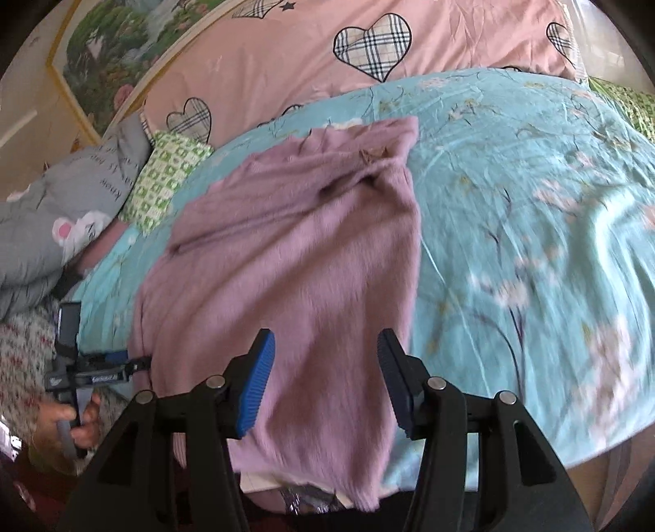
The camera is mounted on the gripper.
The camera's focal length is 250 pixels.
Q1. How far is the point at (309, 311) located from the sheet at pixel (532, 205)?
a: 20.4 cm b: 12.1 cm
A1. a

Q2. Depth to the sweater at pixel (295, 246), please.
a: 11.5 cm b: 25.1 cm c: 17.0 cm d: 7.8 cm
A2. b

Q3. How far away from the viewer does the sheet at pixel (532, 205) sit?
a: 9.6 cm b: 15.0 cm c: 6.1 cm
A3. b

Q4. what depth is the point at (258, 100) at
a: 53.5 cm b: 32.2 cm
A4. a

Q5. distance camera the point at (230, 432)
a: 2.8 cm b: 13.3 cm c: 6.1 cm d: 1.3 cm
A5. c

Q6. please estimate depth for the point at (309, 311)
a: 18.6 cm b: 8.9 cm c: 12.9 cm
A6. a

